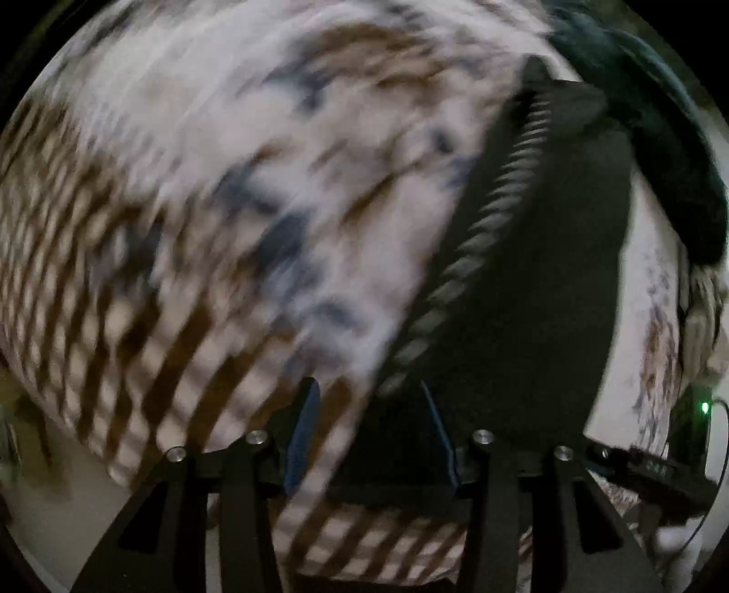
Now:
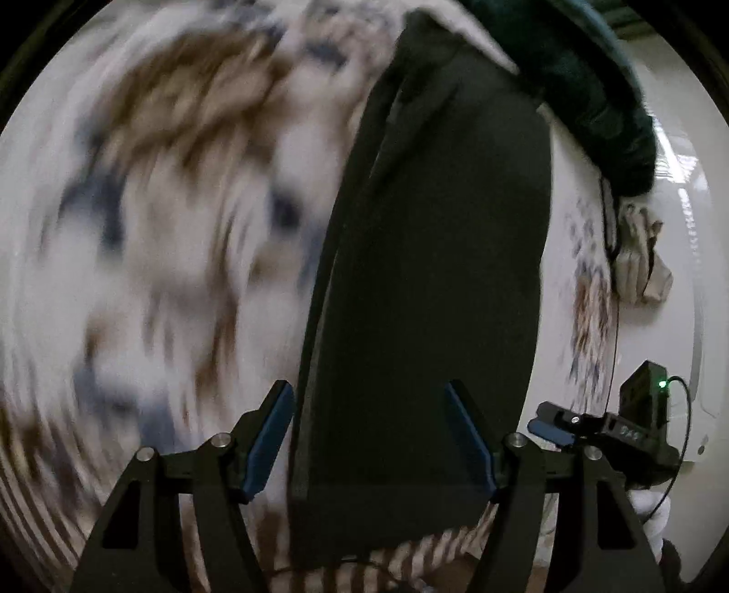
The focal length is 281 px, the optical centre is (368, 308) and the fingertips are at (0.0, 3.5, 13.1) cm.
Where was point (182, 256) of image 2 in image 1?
[363, 134]
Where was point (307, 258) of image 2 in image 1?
[453, 175]
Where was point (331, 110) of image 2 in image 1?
[475, 99]
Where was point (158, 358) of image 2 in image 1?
[320, 183]
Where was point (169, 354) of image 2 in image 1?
[331, 181]
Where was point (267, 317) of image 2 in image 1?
[417, 193]
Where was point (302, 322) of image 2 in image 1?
[442, 209]
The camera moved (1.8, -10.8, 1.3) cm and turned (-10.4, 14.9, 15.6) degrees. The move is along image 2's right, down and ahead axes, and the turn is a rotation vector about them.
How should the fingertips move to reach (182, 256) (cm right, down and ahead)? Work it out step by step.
In image 1: (363, 134)
Lens distortion: too large to triangulate
Depth ≈ 11.8 cm
Right of the camera ≈ -9.4 cm
Down from the camera ≈ -2.6 cm
From the fingertips = (right, down, depth) − fingertips = (-9.4, -2.6, 11.8) − (0.0, 3.5, 13.1) = (-9.4, -6.1, -1.3) cm
Between the fingers? no
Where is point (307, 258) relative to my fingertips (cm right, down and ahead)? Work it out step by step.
In image 1: (453, 175)
Lens distortion: too large to triangulate
Depth ≈ 15.1 cm
Right of the camera ≈ -3.4 cm
Down from the camera ≈ -2.8 cm
From the fingertips = (right, down, depth) − fingertips = (-3.4, -2.8, 15.1) − (0.0, 3.5, 13.1) = (-3.4, -6.3, 2.0) cm
Between the fingers? no
